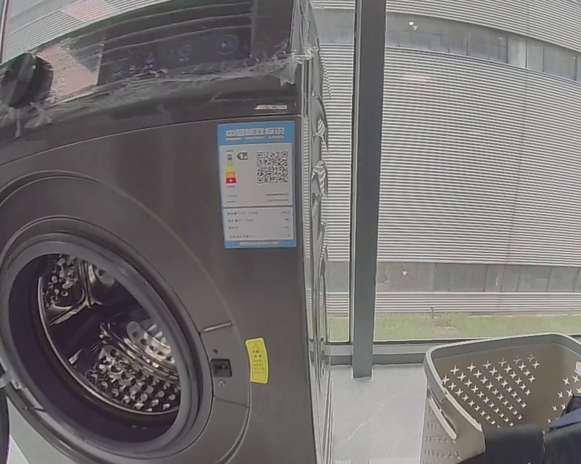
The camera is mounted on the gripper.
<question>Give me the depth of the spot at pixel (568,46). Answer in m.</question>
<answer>0.859</answer>
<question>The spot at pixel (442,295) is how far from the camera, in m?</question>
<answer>1.089</answer>
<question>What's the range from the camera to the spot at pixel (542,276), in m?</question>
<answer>1.019</answer>
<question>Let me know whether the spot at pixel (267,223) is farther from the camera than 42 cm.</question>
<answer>no</answer>
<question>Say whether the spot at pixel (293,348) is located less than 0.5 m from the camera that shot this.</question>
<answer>yes</answer>
